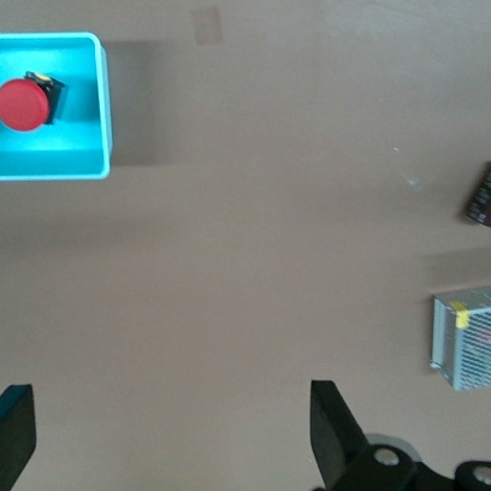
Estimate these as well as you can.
Which direction, left or right, aligns the end effector with the red button at (22,104)? Reply in plain English.

Relative to the end effector, the red button at (22,104) falls on the left.

Going 3 inches along the direction the fingers point: short of the red button at (22,104) still? (yes/no)

Yes

Give the up/down error between the gripper's forward axis and the red button at (22,104), measured in the wrist camera view. [inches] Reply in plain English.

According to the wrist camera, the red button at (22,104) sits relative to the claw's center line at 5.1 inches up.

